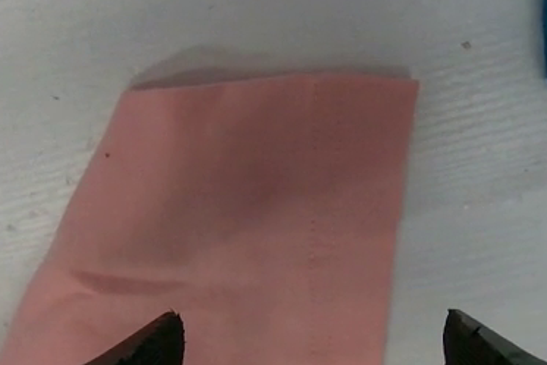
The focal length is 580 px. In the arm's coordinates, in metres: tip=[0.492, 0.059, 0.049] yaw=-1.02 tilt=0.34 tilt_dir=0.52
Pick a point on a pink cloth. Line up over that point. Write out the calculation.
Pink cloth: at (238, 207)
Spot straight below the gripper: (314, 239)
Error right in the image ≈ -0.022 m
Error up in the image ≈ 0.011 m
Image right, in the arm's axes = (cos(yaw), sin(yaw)) = (cos(-1.02), sin(-1.02)) = (0.523, -0.852)
Image up, in the arm's axes = (-sin(yaw), cos(yaw)) = (0.852, 0.523)
Move = error right * image right + error up * image up = -0.022 * (0.523, -0.852) + 0.011 * (0.852, 0.523) = (-0.002, 0.024) m
Goal = tip + move = (0.492, 0.059) + (-0.002, 0.024) = (0.490, 0.083) m
Length of the move = sqrt((-0.002)^2 + 0.024^2) = 0.024 m
Lined up already (within 0.02 m)? 0.024 >= 0.02, so no
